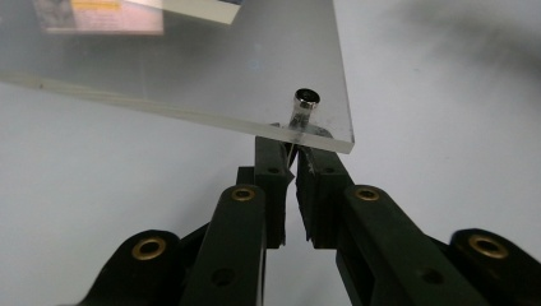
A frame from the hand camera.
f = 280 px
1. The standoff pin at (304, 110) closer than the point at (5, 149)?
Yes.
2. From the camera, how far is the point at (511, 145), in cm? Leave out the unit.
19.8
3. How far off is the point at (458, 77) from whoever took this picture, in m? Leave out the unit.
0.232
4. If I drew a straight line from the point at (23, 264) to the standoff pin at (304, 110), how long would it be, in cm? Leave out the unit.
12.7
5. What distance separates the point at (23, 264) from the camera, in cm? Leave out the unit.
11.1
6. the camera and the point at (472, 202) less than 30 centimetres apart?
Yes.
